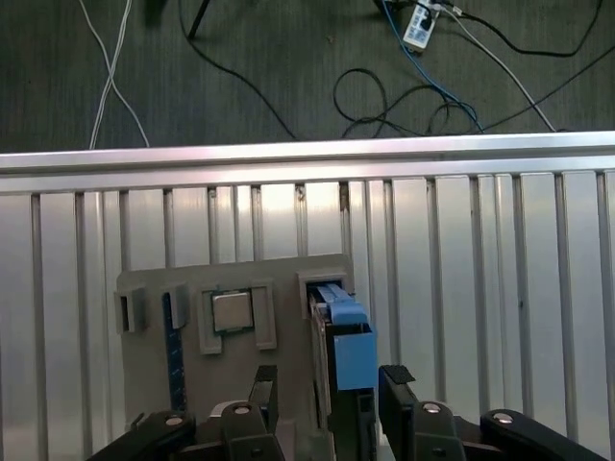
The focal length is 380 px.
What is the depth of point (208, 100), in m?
1.20
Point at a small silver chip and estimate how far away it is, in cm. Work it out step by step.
Position in the image: (232, 306)
Edges: (213, 314), (251, 309)
Apparent span = √((251 - 213)² + (314 - 309)²) = 38 px
True span ≈ 3.1 cm
Depth = focal length · true span / apparent span = 380 · 3.1 / 38 = 31.0 cm
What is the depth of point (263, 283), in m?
0.32
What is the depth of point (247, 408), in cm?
11.1
